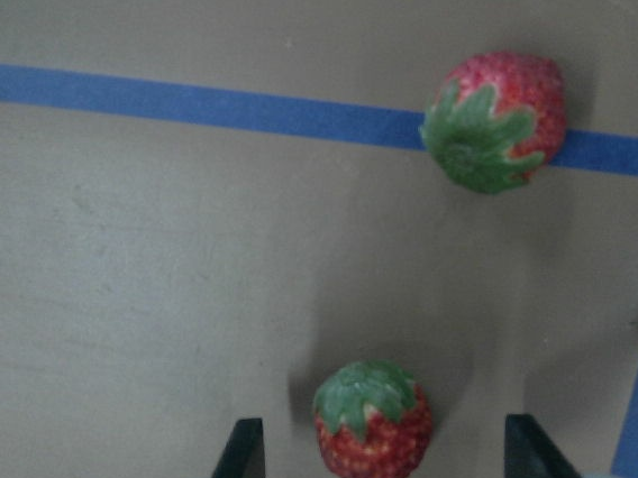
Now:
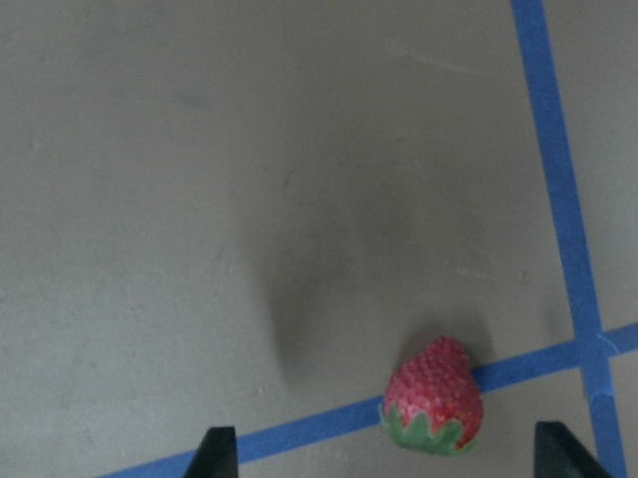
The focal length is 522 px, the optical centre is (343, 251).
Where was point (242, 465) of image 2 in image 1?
[233, 129]
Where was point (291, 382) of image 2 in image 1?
[331, 46]
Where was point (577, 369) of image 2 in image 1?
out of view
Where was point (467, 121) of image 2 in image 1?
out of view
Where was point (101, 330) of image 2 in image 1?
out of view
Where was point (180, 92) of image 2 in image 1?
out of view
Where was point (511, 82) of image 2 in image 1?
out of view
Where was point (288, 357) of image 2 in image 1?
[340, 10]
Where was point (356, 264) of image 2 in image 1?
out of view
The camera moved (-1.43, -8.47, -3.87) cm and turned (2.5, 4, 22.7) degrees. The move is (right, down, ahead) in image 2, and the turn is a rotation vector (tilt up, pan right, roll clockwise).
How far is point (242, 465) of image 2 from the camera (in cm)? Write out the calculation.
In image 1: (233, 129)
Lens distortion: small
Corrected for the turn = (233, 129) rotated by (-2.5, -4, -22.7) degrees = (161, 210)
Shift in y = 210 - 465 = -255 px
Pixels from centre = 210 - 251 = -41 px
Depth = (focal length × move down - pixels from centre × move ahead) / shift = (522 × (-8.47) - (-41) × (-3.87)) / (-255) = (-4421.34 - 158.67) / (-255) = -4580.01 / (-255) = 18.0 cm
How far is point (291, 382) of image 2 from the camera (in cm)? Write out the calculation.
In image 1: (331, 46)
Lens distortion: small
Corrected for the turn = (331, 46) rotated by (-2.5, -4, -22.7) degrees = (222, 97)
Shift in y = 97 - 382 = -285 px
Pixels from centre = 97 - 251 = -154 px
Depth = (focal length × move down - pixels from centre × move ahead) / shift = (522 × (-8.47) - (-154) × (-3.87)) / (-285) = (-4421.34 - 595.98) / (-285) = -5017.32 / (-285) = 17.6 cm
